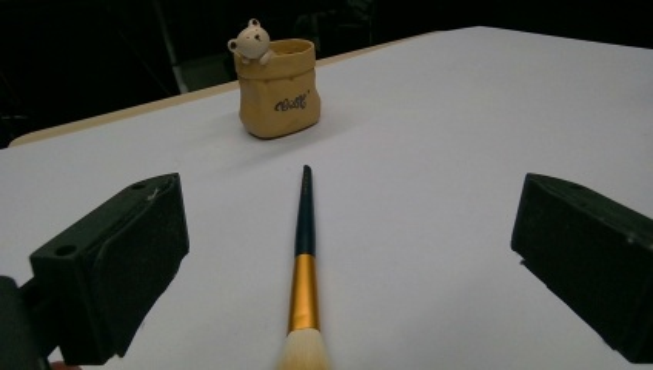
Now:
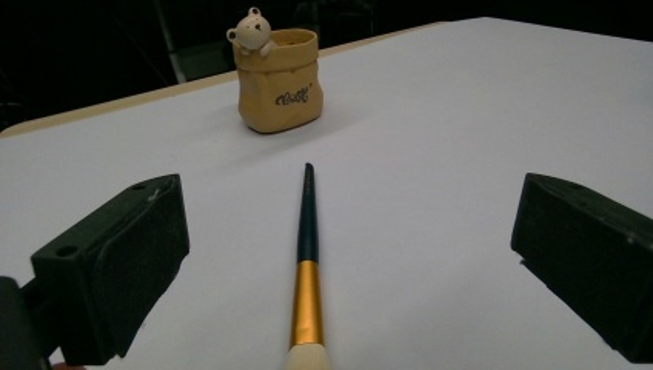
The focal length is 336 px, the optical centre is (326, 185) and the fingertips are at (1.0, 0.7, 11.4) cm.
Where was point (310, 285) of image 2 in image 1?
[307, 277]
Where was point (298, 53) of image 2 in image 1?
[295, 61]
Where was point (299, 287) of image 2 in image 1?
[296, 279]
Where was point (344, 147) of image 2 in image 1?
[341, 150]
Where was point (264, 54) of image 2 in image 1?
[263, 63]
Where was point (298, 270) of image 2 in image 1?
[295, 264]
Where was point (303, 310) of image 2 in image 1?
[300, 298]
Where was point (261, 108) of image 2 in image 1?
[260, 114]
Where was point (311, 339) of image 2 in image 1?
[308, 324]
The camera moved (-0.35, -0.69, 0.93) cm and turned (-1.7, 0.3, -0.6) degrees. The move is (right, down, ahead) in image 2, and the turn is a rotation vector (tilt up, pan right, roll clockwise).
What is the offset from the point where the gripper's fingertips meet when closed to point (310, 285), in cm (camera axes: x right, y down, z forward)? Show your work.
Same point in image 1: (307, 277)
Lens distortion: small
Corrected for the turn = (307, 277) rotated by (1.7, -0.3, 0.6) degrees = (304, 266)
Shift in y = 266 - 285 = -19 px
Pixels from centre = 266 - 185 = 81 px
Depth = (focal length * move down - pixels from centre * move ahead) / shift = (336 * (-0.69) - 81 * 0.93) / (-19) = (-231.84 - 75.33) / (-19) = -307.17 / (-19) = 16.2 cm
Right of the camera = (x - centre x) * depth / focal length = (310 - 326) * 16.2 / 336 = -0.8 cm
Down from the camera = (y - centre y) * depth / focal length = (285 - 185) * 16.2 / 336 = 4.8 cm
From the fingertips = (right, down, depth) - fingertips = (-0.8, 4.8, 16.2) - (1.0, 0.7, 11.4) = (-1.8, 4.1, 4.8) cm
Would the fingertips close on that exact spot? no
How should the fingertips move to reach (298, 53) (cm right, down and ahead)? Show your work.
Same point in image 1: (295, 61)
Lens distortion: small
Corrected for the turn = (295, 61) rotated by (1.7, -0.3, 0.6) degrees = (294, 49)
Shift in x = 294 - 298 = -4 px, too small to triangulate
Depth ≈ 28.8 cm
Right of the camera = (x - centre x) * depth / focal length = (298 - 326) * 28.8 / 336 = -2.4 cm
Down from the camera = (y - centre y) * depth / focal length = (53 - 185) * 28.8 / 336 = -11.3 cm
From the fingertips = (right, down, depth) - fingertips = (-2.4, -11.3, 28.8) - (1.0, 0.7, 11.4) = (-3.4, -12.0, 17.4) cm
Would the fingertips close on that exact spot? no
